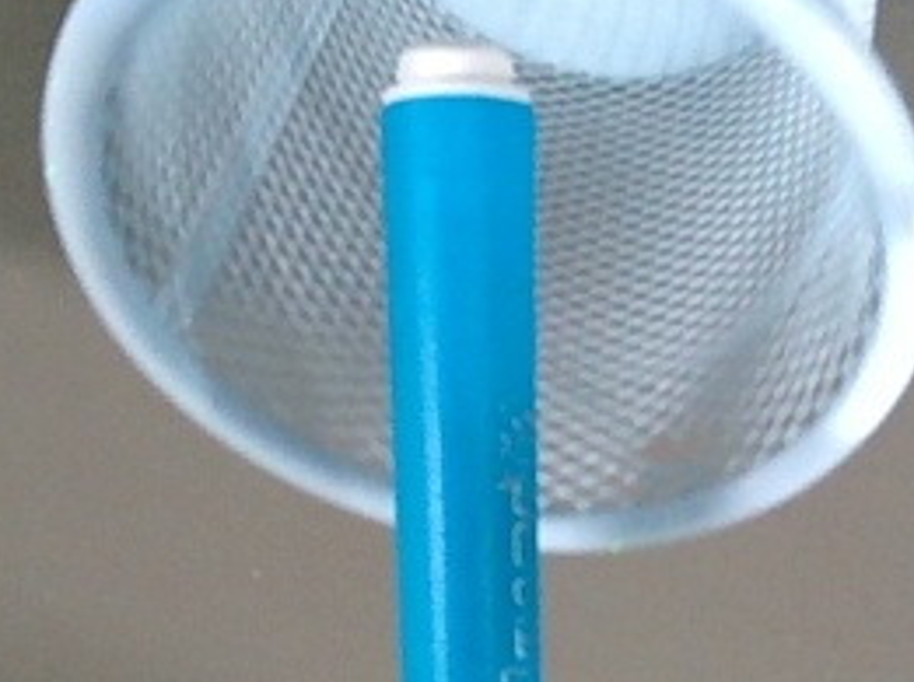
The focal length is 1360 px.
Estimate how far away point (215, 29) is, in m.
0.157
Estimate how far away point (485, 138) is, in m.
0.127
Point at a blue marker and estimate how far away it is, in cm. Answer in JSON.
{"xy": [453, 117], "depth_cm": 12.6}
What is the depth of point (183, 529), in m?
0.356
